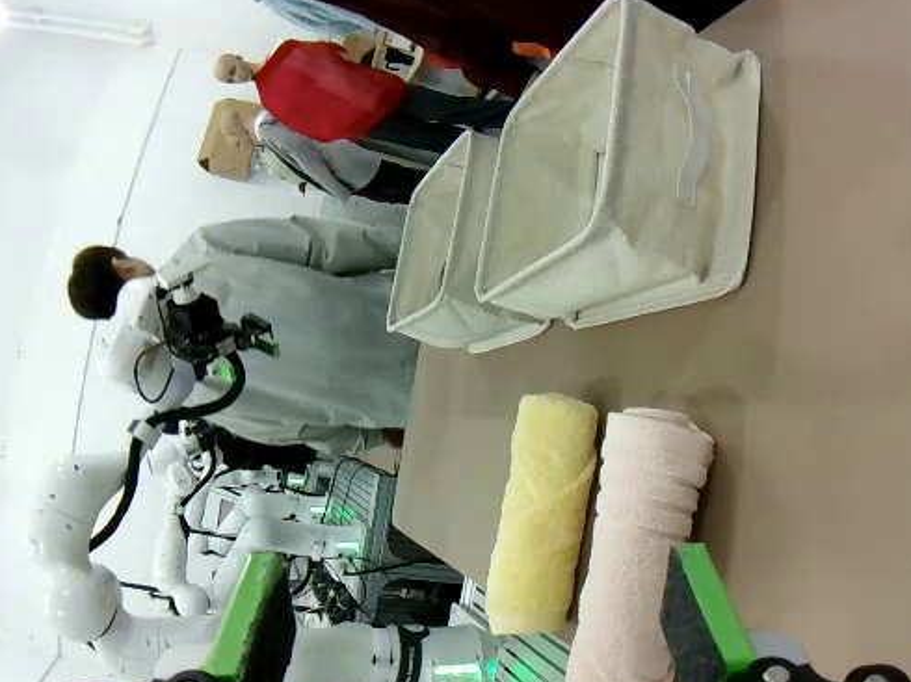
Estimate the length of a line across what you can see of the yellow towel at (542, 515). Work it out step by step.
True span ≈ 21.6 cm
Edges: (522, 631), (563, 397)
Apparent span = √((563 − 522)² + (631 − 397)²) = 238 px
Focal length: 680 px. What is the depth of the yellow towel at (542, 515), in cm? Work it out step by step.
Distance = focal length × true span ÷ apparent span = 680 × 21.6 ÷ 238 = 61.7 cm
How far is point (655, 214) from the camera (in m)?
0.449
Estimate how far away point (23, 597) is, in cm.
395.8
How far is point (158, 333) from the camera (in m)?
0.919
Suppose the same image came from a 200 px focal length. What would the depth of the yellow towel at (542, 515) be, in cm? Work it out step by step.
Distance = focal length × true span ÷ apparent span = 200 × 21.6 ÷ 238 = 18.2 cm
